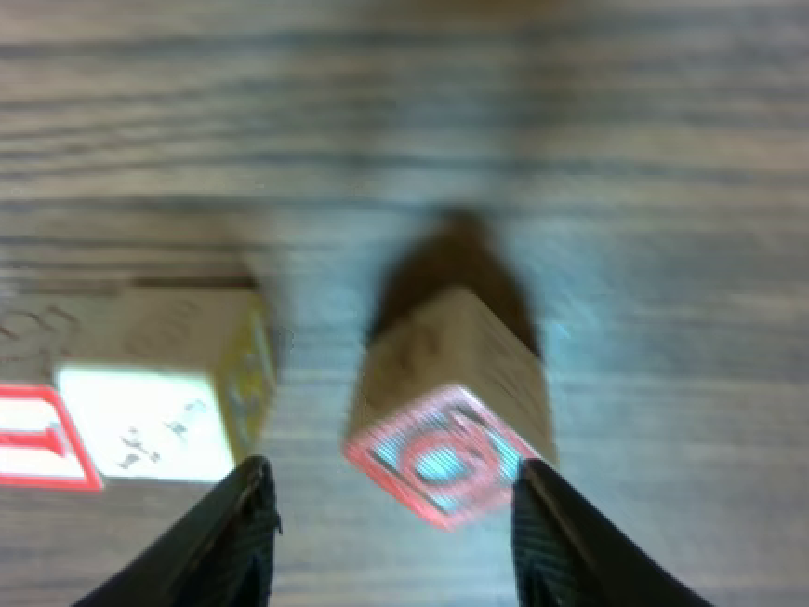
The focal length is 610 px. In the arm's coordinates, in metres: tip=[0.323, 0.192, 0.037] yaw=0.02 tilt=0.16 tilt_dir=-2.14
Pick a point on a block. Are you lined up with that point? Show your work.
Block: at (452, 419)
Going straight down, the gripper lands at: (398, 409)
Gap right in the picture ≈ 0.010 m
Gap up in the picture ≈ 0.001 m
Picture right, in the arm's axes = (cos(yaw), sin(yaw)) = (cos(0.02), sin(0.02)) = (1.000, 0.020)
Picture up, in the arm's axes = (-sin(yaw), cos(yaw)) = (-0.020, 1.000)
Move = gap right × picture right + gap up × picture up = 0.010 × (1.000, 0.020) + 0.001 × (-0.020, 1.000) = (0.010, 0.001) m
Goal = tip + move = (0.323, 0.192) + (0.010, 0.001) = (0.333, 0.193) m
Distance to move = √(0.010² + 0.001²) = 0.010 m
Lined up (within 0.02 m)? 0.010 < 0.02, so yes
